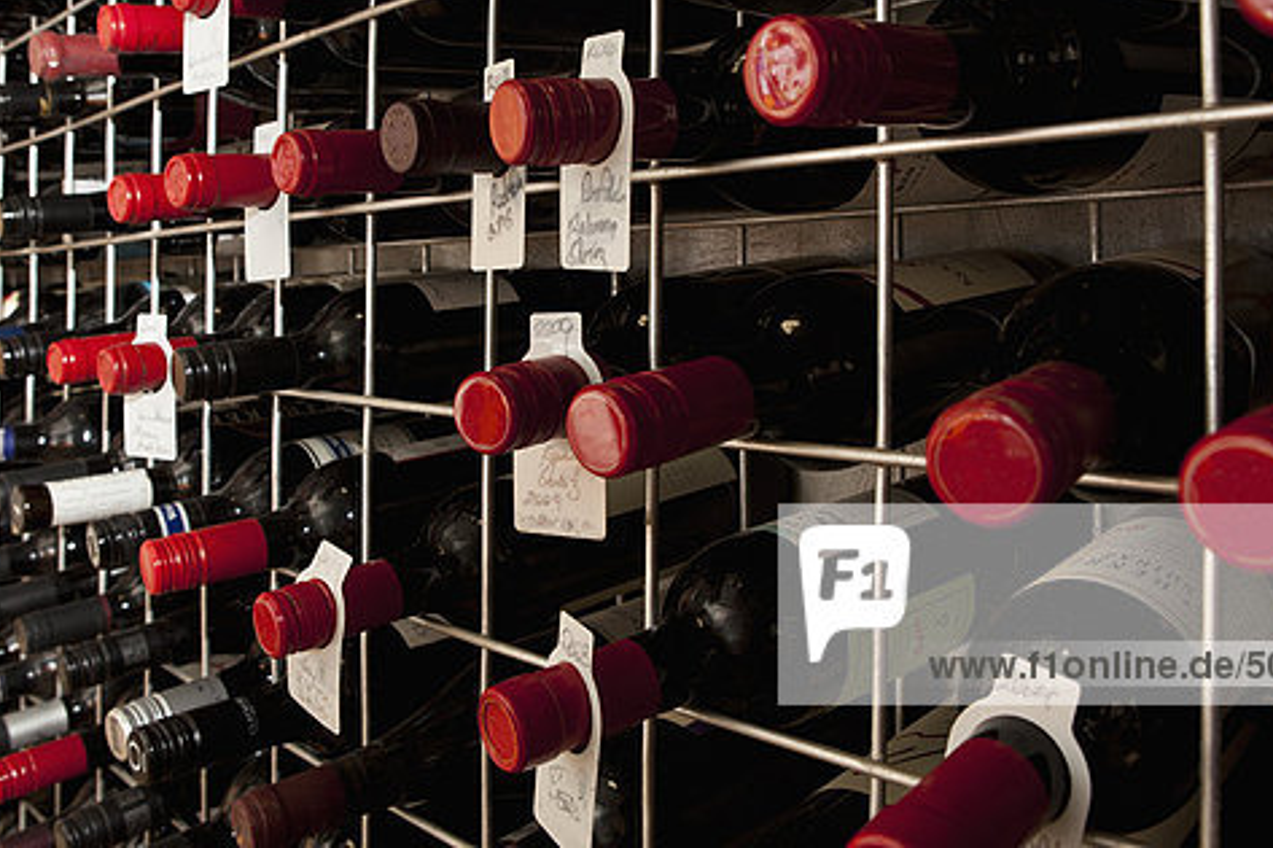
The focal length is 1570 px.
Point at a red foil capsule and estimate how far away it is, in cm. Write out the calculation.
Position in the image: (849, 74)
Edge pixels: (744, 68), (959, 76)
Apparent span = sqrt((959 - 744)^2 + (76 - 68)^2) = 215 px
Real span: about 5.8 cm
Depth = focal length * real span / apparent span = 1570 * 5.8 / 215 = 42.4 cm
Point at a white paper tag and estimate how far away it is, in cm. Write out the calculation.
Position in the image: (601, 181)
Edge pixels: (590, 270), (612, 33)
Apparent span = sqrt((612 - 590)^2 + (270 - 33)^2) = 238 px
Real span: about 8.2 cm
Depth = focal length * real span / apparent span = 1570 * 8.2 / 238 = 54.1 cm
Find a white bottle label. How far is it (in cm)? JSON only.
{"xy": [1172, 580], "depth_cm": 42.9}
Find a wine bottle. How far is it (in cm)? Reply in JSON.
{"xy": [1024, 79], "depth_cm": 49.0}
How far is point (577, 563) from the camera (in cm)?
66.8
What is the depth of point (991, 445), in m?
0.39
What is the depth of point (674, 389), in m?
0.48
